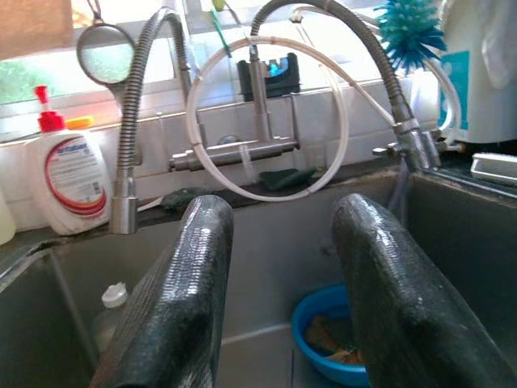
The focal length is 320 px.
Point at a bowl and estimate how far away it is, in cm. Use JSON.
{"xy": [327, 302], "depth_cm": 48.8}
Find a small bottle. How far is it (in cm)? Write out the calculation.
Location: (115, 295)
Opposite edges: (96, 345), (120, 282)
Size in pixels = √((120 − 96)² + (345 − 282)²) = 67 px
Actual size ≈ 8.5 cm
Depth = focal length × actual size / size in pixels = 320 × 8.5 / 67 = 40.6 cm
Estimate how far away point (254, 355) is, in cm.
47.0
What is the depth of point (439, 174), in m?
0.42
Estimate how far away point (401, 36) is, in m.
0.32
